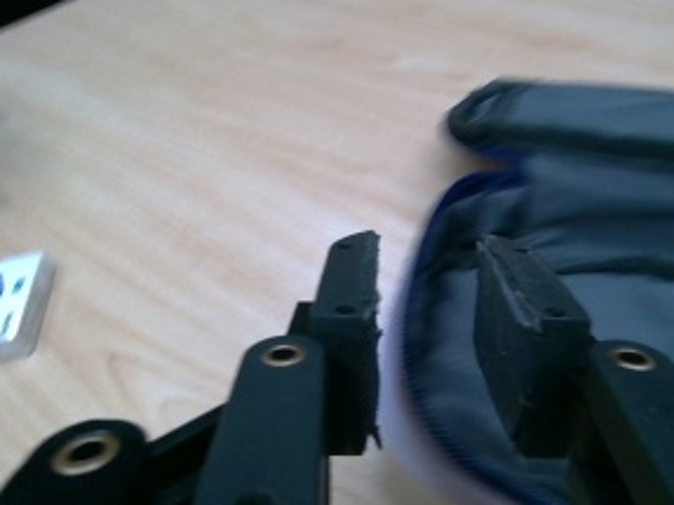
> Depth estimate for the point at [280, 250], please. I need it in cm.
Approximately 21.1cm.
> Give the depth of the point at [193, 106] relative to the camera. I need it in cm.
I'd say 29.4cm.
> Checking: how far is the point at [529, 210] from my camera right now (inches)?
Looks like 7.7in.
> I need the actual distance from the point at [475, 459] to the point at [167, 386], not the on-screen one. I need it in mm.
Close to 104mm.
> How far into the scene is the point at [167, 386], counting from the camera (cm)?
Maybe 17.6cm.
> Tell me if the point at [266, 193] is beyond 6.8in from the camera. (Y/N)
Y.
